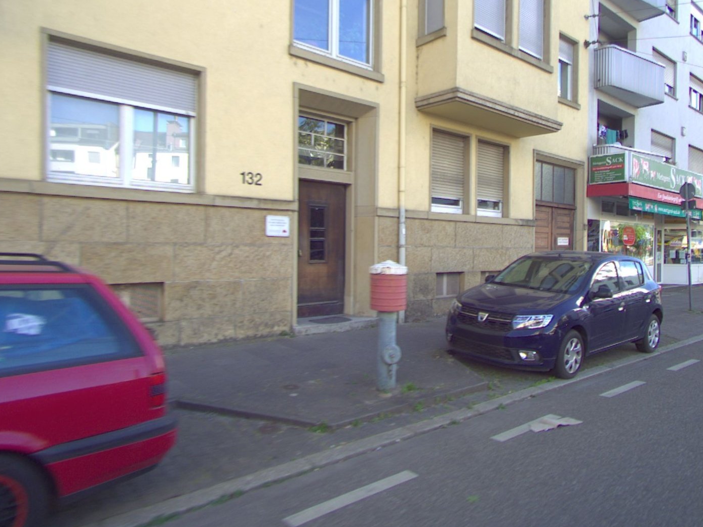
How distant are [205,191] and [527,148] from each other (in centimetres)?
819

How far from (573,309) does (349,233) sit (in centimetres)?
433

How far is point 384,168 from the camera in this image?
29.9ft

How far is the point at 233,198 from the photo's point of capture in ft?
23.7

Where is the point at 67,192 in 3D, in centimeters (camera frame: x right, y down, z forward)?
(-331, -80, 597)

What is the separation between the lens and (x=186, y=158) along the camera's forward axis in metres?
7.13

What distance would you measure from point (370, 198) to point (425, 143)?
173 centimetres

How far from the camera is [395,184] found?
30.5 feet

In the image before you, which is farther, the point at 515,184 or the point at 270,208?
the point at 515,184

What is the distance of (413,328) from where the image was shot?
8.46 meters

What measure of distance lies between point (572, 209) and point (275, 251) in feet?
31.1

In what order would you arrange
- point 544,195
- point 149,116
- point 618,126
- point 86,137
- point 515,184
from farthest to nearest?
point 618,126
point 544,195
point 515,184
point 149,116
point 86,137

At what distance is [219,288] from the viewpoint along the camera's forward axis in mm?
7196

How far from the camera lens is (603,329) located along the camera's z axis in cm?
652

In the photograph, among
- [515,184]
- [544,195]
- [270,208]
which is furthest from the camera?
[544,195]

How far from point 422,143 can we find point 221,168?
4.20m

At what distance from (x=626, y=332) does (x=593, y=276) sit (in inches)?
43.9

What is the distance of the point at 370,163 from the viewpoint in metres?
8.99

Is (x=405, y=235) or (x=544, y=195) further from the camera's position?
(x=544, y=195)

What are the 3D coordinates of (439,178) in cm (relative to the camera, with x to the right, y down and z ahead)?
(182, -169, 1026)

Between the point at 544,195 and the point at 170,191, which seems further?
the point at 544,195

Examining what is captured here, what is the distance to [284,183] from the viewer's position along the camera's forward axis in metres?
7.83

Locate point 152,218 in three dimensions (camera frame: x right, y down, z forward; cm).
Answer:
(-257, -55, 659)
